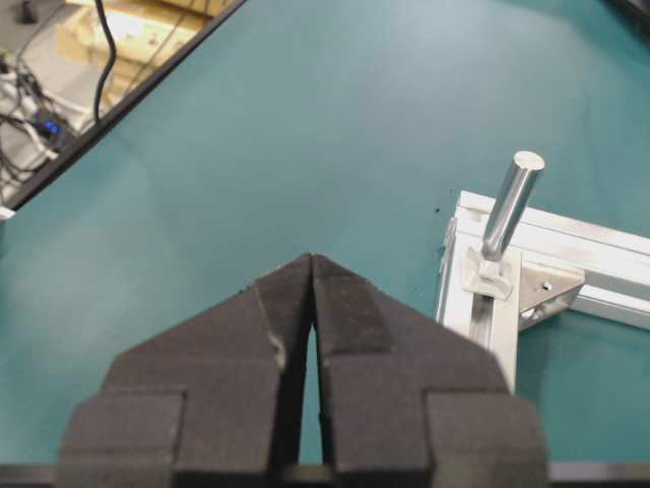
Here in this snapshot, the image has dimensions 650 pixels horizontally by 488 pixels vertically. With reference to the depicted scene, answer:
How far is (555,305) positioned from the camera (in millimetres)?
286

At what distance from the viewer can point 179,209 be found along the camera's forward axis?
0.316 m

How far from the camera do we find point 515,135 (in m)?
0.384

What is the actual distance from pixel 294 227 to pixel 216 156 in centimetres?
6.3

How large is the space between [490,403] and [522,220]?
0.777 ft

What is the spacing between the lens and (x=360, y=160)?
1.163ft

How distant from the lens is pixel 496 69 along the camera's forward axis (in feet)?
1.407

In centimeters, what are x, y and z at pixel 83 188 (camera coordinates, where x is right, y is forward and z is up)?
(-11.4, 31.9, 3.1)

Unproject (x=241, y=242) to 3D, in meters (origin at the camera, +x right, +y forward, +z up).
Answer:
(-0.037, 0.307, 0.005)

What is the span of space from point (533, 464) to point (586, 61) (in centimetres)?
43.9

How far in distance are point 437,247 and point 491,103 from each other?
13.2 centimetres

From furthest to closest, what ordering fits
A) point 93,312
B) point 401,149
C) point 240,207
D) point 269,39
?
1. point 269,39
2. point 401,149
3. point 240,207
4. point 93,312

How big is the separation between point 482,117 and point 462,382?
0.337 meters

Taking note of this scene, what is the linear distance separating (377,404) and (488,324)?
19.6 centimetres

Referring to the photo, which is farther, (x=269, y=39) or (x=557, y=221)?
(x=269, y=39)

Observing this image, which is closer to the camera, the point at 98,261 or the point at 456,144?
the point at 98,261

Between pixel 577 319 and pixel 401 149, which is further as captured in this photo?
pixel 401 149

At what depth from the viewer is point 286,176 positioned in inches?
13.37

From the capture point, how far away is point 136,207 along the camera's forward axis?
0.314 metres

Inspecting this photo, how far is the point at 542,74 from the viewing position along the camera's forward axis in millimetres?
431

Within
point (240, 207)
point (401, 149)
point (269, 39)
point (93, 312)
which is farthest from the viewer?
point (269, 39)

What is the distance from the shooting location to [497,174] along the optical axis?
35.9 cm

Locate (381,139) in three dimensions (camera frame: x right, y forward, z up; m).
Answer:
(0.034, 0.368, 0.063)
